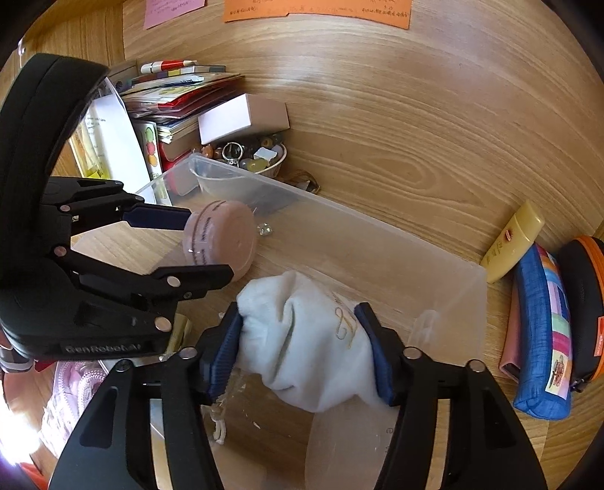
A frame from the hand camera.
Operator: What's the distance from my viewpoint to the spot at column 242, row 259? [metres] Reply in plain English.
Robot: Its depth is about 0.163 m.
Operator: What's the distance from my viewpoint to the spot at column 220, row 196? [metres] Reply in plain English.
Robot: Its depth is about 0.213 m.
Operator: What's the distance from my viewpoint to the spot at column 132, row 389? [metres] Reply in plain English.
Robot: Its depth is about 0.052 m.
